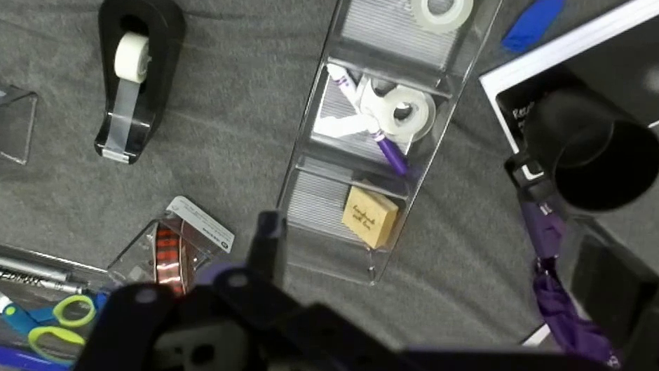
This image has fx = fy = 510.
Input: Give me the depth of pixel column 331, row 177. No need to be exact.
Output: 56 centimetres.
Input: Give me the depth of pixel column 635, row 15. No need to be exact.
Output: 46 centimetres.
Input: Give me the depth of pixel column 43, row 219. No need to be exact.
Output: 62 centimetres.
Input: Give me the depth of pixel column 16, row 99. No need to be exact.
Output: 52 centimetres.
Input: Give me the depth of pixel column 133, row 216. No need to be exact.
Output: 61 centimetres.
